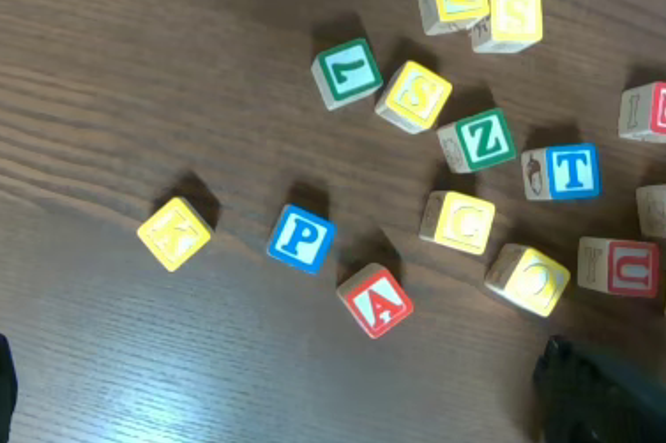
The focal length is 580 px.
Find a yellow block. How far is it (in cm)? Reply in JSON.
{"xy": [174, 233], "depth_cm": 31.8}
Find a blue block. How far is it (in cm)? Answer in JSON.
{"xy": [304, 232], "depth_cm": 32.1}
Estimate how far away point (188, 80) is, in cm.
35.5
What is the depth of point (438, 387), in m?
0.348
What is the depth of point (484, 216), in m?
0.325
